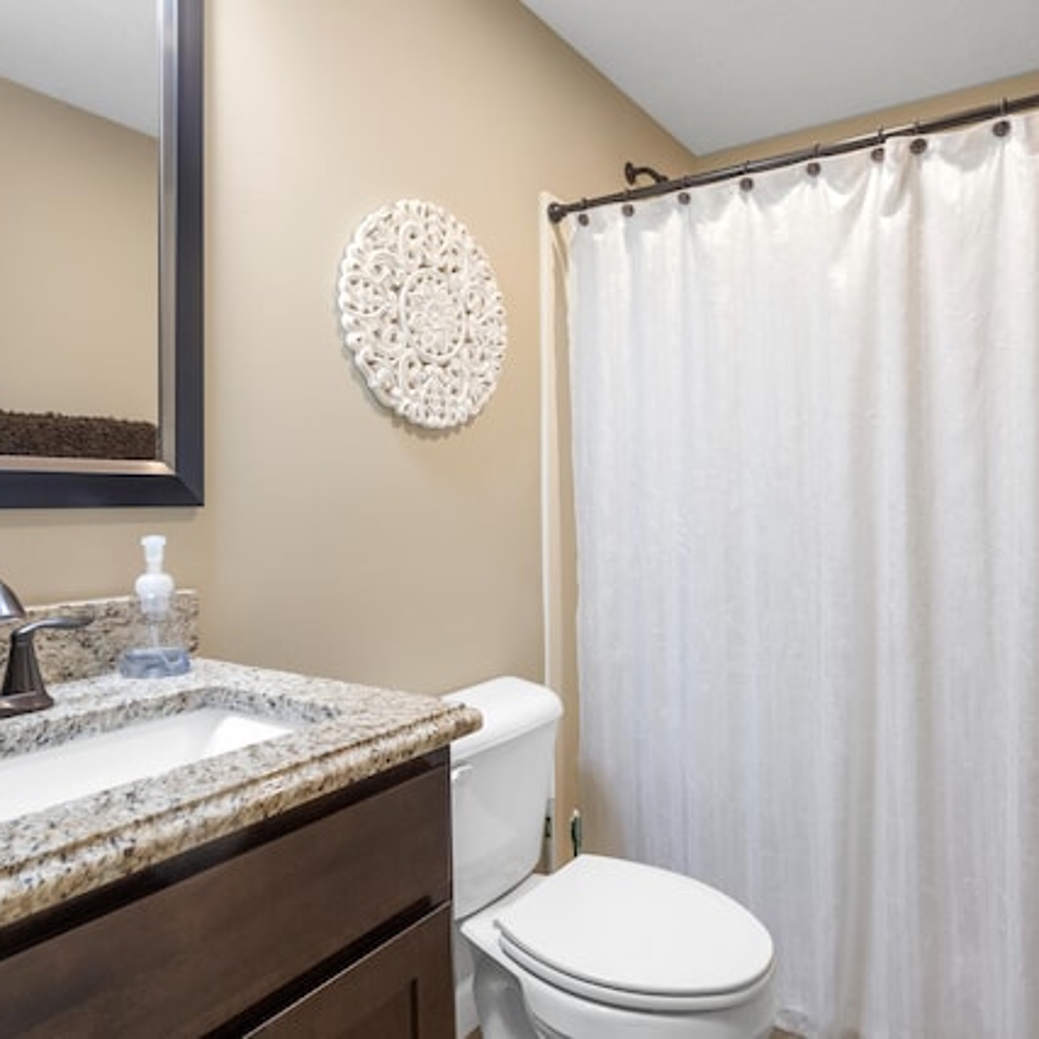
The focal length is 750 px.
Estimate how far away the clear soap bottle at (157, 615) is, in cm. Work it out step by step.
Edge pixels: (154, 534), (154, 678)
Physical size ≈ 20.5 cm
Apparent size = 678 - 534 = 144 px
Distance from the camera = focal length * physical size / apparent size = 750 * 20.5 / 144 = 106.8 cm
